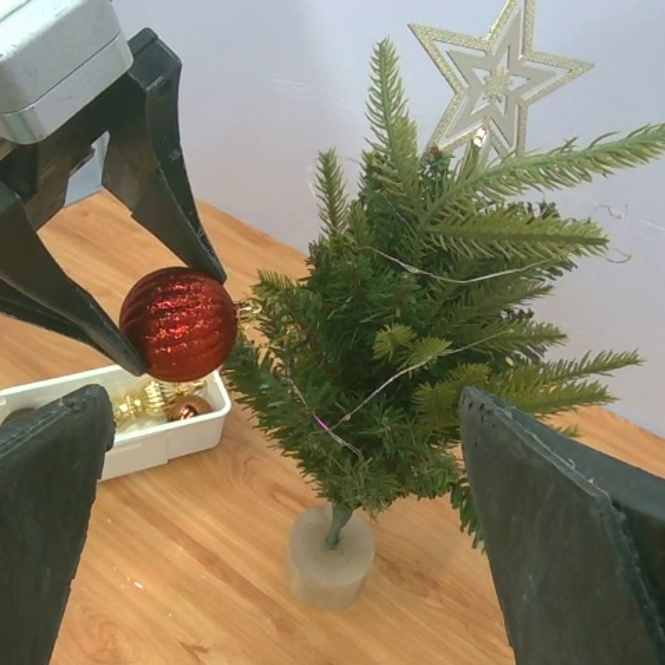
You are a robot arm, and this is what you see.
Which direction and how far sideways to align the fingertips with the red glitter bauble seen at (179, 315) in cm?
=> 5.5 centimetres to the left to line up with the red glitter bauble seen at (179, 315).
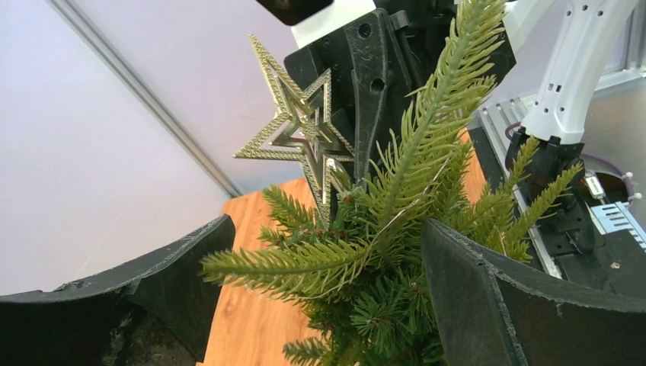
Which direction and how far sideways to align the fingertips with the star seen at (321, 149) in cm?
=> 0.2 centimetres to the left to line up with the star seen at (321, 149).
